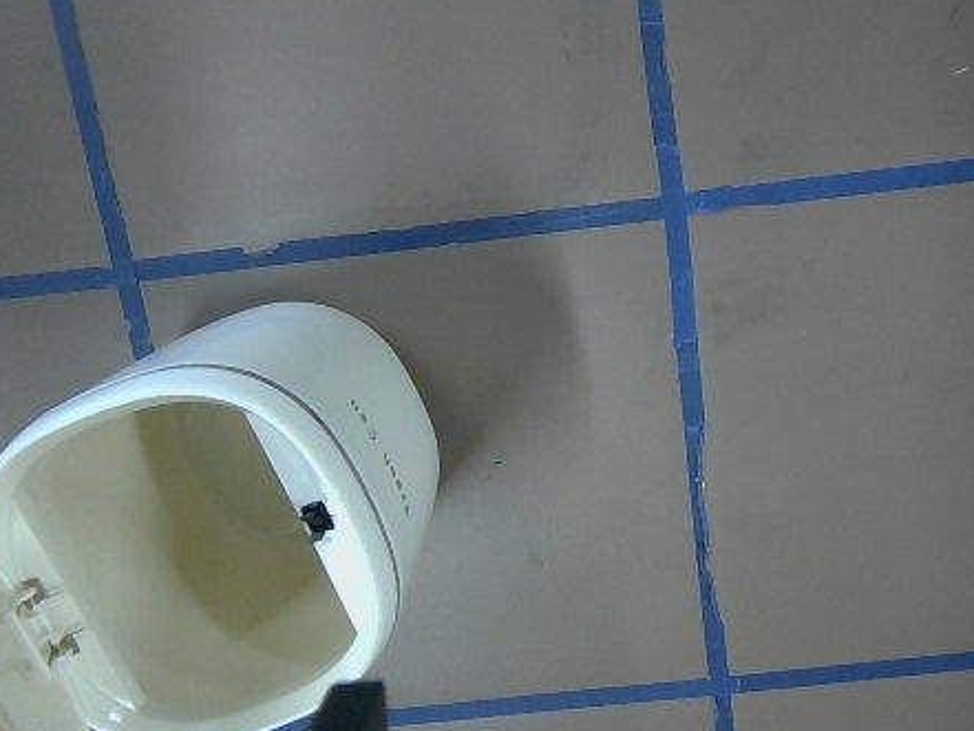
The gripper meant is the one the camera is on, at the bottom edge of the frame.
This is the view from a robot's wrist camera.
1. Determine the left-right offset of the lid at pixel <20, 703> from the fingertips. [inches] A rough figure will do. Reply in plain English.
The side-to-side move that centers the gripper on the lid at pixel <20, 703> is 8 inches left.
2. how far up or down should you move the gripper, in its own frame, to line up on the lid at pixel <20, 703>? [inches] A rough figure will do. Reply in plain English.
In the gripper frame, the vertical correction needed to align with the lid at pixel <20, 703> is 3 inches down.
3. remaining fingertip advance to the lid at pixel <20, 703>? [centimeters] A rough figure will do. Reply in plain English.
Along the tool axis, the lid at pixel <20, 703> sits beyond the tool tip by 15 centimeters.
